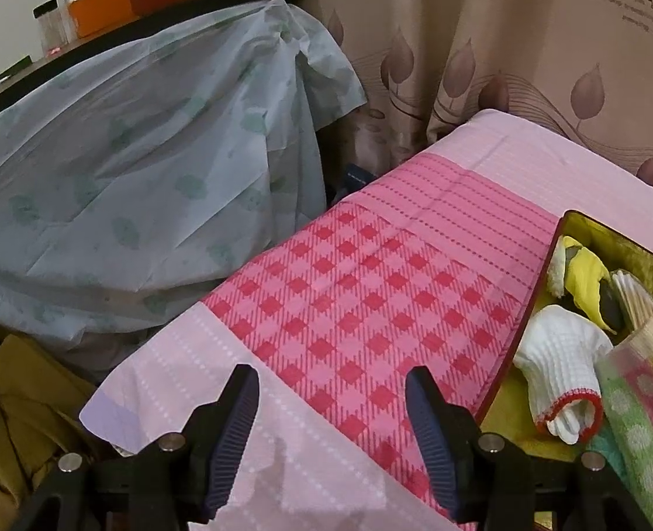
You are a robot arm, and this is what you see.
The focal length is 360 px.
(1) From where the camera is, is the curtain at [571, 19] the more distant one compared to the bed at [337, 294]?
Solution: Yes.
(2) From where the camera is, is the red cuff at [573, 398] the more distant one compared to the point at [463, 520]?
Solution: Yes.
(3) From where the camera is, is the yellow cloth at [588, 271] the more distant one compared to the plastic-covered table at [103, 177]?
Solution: No.
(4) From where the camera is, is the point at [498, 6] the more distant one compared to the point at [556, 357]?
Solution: Yes.
